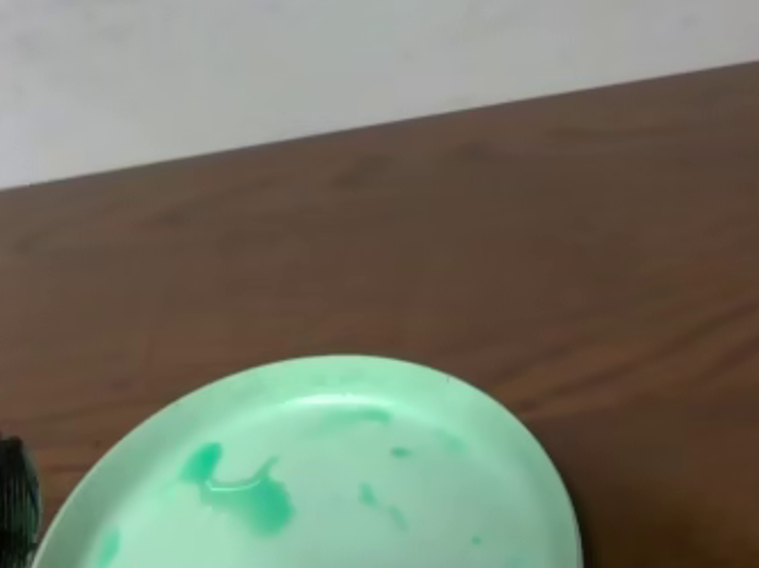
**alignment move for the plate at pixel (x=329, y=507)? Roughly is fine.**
2cm left, 15cm down

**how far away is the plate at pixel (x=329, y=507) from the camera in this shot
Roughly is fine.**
29cm

